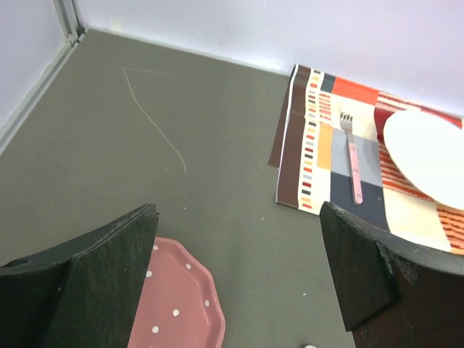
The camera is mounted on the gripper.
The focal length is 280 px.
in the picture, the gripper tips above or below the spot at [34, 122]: below
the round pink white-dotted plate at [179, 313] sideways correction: 6 cm to the left
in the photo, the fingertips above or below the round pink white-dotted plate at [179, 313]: above
